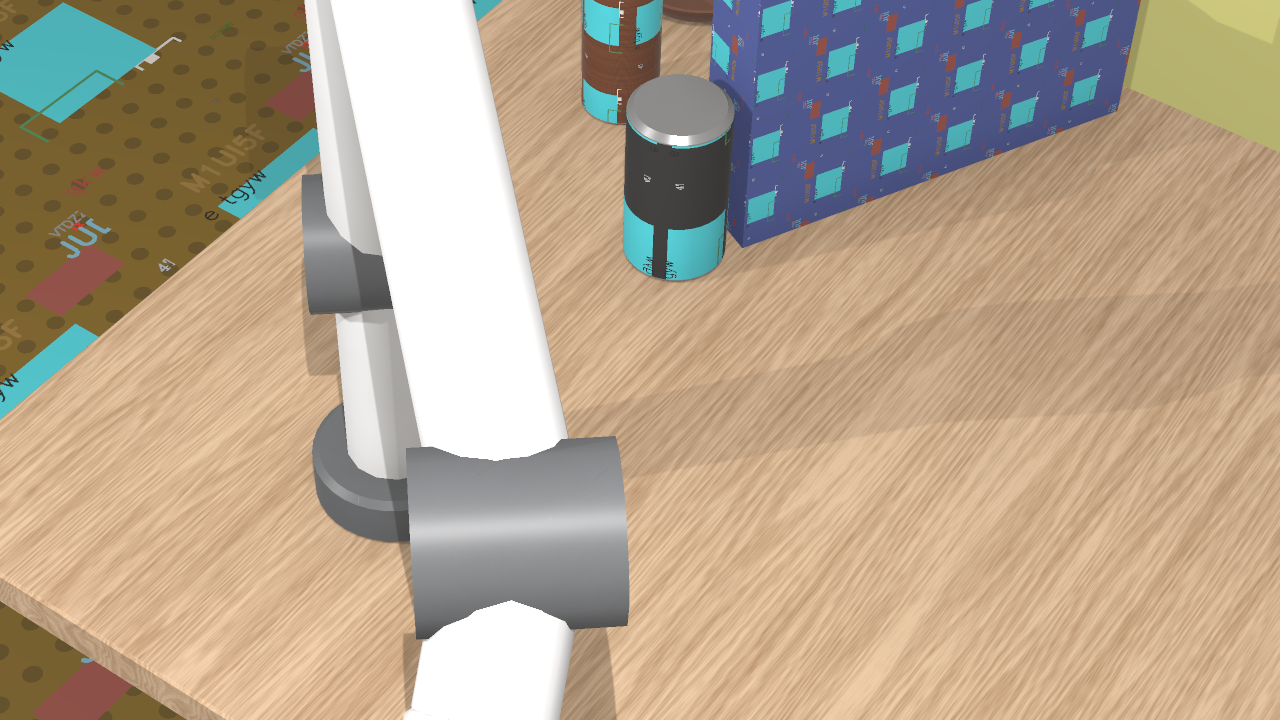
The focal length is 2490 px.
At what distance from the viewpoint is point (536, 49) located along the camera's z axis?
174.0 cm

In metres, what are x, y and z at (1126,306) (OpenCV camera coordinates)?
(0.308, -0.034, 1.577)

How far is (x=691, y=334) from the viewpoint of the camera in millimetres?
1551

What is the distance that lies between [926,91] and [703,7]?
0.24 meters

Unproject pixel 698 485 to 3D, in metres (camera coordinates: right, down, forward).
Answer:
(0.034, 0.074, 1.465)

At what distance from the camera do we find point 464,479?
0.93 metres

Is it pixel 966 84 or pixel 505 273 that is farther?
pixel 966 84

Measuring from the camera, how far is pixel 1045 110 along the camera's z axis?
65.64 inches

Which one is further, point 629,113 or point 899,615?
point 629,113

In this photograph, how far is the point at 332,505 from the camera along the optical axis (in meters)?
1.42

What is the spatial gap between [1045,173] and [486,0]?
136.3 cm

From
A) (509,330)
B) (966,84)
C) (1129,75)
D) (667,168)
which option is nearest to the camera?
(509,330)

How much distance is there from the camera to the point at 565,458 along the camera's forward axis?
3.065ft

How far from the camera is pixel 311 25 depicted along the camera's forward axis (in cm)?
116.6

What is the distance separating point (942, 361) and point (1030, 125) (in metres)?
0.22

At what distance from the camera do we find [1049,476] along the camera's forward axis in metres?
1.48

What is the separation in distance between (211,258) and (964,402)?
0.48 metres
